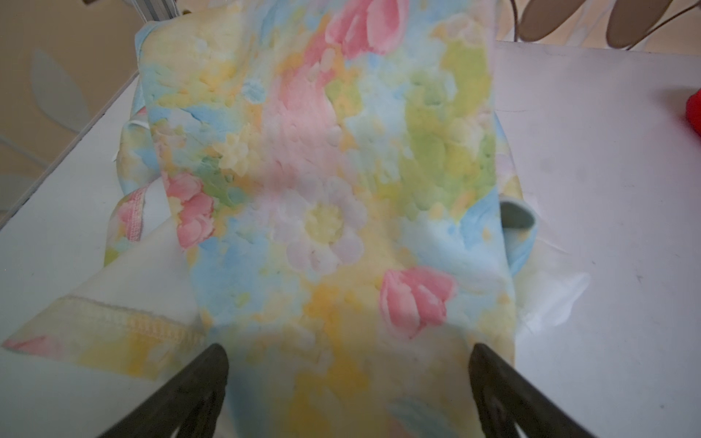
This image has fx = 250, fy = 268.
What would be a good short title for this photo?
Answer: Floral cloth on a pale table
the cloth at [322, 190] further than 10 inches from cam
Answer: No.
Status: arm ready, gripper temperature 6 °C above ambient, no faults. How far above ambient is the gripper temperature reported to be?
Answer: 6 °C
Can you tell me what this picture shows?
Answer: A pastel floral cloth lies loosely folded on a pale surface, with two dark gripper fingers reaching in from the bottom edge.
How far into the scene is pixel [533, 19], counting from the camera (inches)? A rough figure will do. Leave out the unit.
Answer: 13
